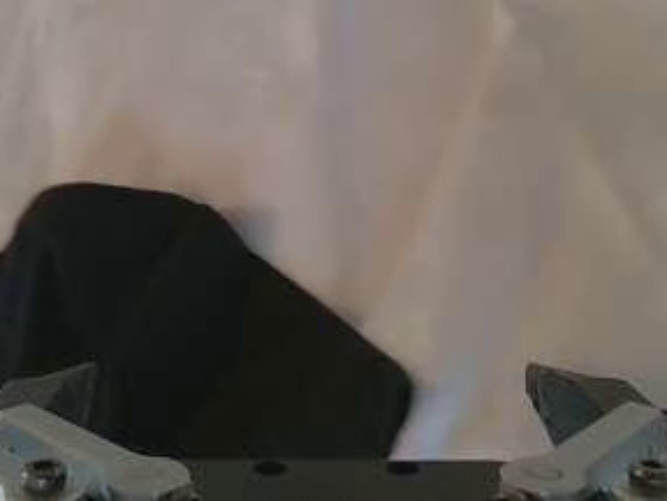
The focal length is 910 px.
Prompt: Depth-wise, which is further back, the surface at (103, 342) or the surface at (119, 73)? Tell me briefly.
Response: The surface at (119, 73) lies farther out.

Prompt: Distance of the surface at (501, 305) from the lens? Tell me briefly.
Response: Its depth is about 9.9 in.

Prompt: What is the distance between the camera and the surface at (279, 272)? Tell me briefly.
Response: I'd estimate 13.2 in.

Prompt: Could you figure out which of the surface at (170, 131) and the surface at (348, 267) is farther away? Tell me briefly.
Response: The surface at (170, 131) is the farther one.

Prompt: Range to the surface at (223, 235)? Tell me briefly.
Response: It's roughly 14.2 in from the lens.

